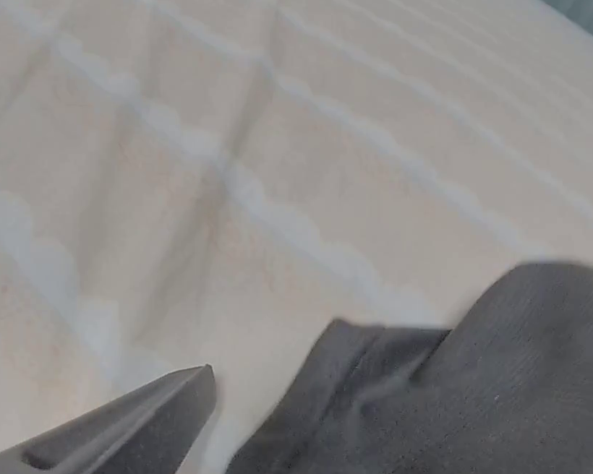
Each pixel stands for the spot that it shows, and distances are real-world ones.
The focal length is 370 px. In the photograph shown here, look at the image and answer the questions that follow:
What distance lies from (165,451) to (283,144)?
0.130 meters

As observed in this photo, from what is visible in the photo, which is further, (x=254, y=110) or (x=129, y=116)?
(x=254, y=110)

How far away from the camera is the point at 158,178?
144 millimetres

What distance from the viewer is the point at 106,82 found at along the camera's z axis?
16.8 cm

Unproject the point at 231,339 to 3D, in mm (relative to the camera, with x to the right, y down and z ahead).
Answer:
(-21, 31, 117)

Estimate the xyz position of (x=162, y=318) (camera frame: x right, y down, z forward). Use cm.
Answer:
(-4.2, 2.5, 11.6)

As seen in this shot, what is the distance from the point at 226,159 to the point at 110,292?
0.233ft

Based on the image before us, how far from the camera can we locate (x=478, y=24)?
15.07 inches

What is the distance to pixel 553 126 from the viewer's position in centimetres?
26.2

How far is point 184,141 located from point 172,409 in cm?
10.9

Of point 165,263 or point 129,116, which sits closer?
point 165,263

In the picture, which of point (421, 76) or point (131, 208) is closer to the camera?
point (131, 208)

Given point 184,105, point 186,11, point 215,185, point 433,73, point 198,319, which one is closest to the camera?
point 198,319

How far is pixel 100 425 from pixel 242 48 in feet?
0.667

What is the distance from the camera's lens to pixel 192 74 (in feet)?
0.606

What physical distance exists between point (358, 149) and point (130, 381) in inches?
5.44

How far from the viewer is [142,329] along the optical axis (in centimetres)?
11.3

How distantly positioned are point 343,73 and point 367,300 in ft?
0.499

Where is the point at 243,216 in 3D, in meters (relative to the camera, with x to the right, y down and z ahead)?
(-0.020, -0.008, 0.143)

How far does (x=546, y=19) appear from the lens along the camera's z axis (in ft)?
1.987

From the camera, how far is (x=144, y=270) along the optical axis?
0.123 metres

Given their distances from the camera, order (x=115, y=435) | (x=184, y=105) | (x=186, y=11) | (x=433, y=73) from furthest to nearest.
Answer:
1. (x=433, y=73)
2. (x=186, y=11)
3. (x=184, y=105)
4. (x=115, y=435)

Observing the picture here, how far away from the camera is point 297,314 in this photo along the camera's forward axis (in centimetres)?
12.6
